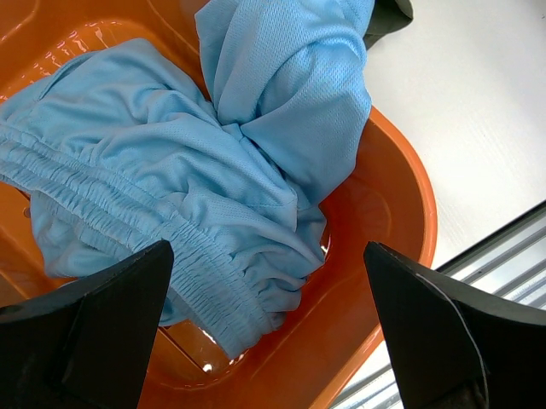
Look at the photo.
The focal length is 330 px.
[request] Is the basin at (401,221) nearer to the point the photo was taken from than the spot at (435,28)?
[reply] yes
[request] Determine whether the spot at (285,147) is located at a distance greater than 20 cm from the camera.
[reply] yes
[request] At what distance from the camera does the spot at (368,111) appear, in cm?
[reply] Depth: 19.2 cm.
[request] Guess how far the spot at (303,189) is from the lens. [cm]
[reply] Looks like 28.2 cm.
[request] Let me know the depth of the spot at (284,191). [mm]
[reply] About 243 mm from the camera.
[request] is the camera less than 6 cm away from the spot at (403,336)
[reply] no
